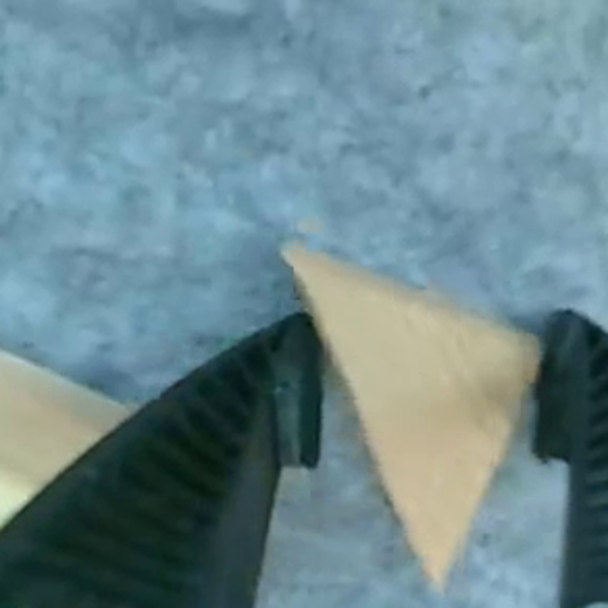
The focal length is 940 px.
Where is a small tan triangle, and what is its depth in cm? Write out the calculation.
Pixel: (419, 427)
Opposite edges: (359, 420), (539, 342)
Span in the image = √((539 − 359)² + (420 − 342)²) = 196 px
True span ≈ 2.5 cm
Depth = focal length × true span / span in the image = 940 × 2.5 / 196 = 12.0 cm
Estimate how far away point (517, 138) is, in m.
0.12
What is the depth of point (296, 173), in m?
0.12
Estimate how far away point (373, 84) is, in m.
0.12
